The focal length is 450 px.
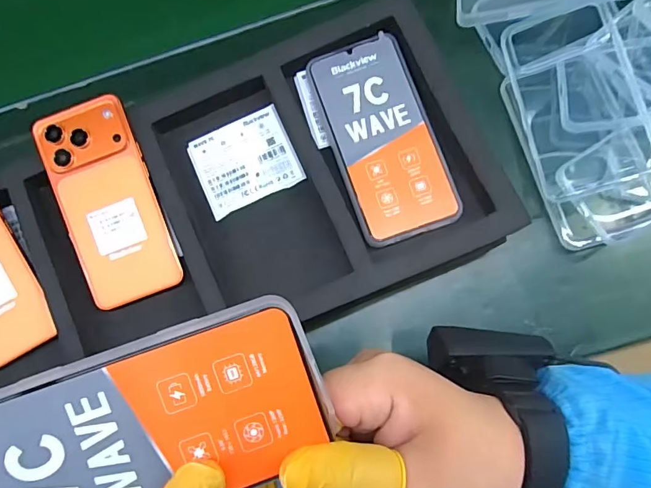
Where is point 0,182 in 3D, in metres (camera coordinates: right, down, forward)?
(-0.274, -0.051, 0.363)

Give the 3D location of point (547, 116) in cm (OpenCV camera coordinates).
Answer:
(19.8, -11.2, 42.7)

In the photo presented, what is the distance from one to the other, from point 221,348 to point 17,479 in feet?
0.324

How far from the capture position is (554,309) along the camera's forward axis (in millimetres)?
390

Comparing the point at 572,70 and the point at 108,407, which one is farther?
the point at 572,70

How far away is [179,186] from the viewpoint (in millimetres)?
366

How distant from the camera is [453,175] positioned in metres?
0.364

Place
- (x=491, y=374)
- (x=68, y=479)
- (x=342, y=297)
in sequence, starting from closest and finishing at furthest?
(x=68, y=479) → (x=491, y=374) → (x=342, y=297)

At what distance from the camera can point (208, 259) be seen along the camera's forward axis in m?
0.353

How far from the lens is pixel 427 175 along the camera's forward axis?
0.364 m

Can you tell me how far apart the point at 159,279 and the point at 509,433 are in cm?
27.0

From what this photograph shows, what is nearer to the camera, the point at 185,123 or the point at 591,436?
the point at 591,436

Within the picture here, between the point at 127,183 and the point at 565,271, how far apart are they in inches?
14.81

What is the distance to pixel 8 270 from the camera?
34.8cm

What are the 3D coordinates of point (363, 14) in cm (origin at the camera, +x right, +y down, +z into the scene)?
(3.0, -18.8, 38.8)

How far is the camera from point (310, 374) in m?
0.191

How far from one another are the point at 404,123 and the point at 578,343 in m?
0.232

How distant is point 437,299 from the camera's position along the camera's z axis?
15.41 inches

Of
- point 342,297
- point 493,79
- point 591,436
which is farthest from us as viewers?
point 493,79

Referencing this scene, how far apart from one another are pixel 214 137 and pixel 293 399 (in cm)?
27.1

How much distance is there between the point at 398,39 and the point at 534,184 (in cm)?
17.2

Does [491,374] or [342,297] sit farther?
[342,297]

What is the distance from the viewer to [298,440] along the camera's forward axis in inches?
7.39
